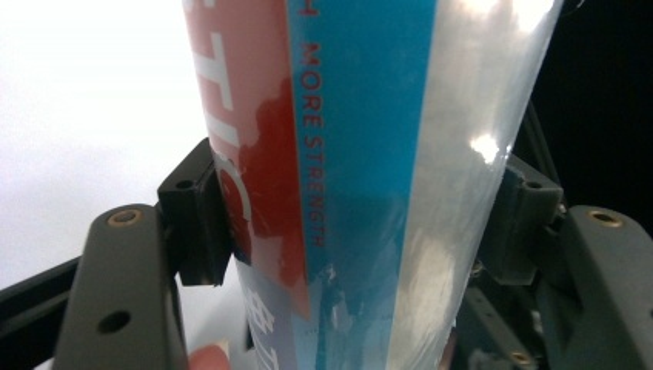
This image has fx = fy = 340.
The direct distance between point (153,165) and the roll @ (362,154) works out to 23 centimetres.
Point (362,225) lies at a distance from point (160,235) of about 4 centimetres.
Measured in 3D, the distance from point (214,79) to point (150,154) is 21 centimetres.
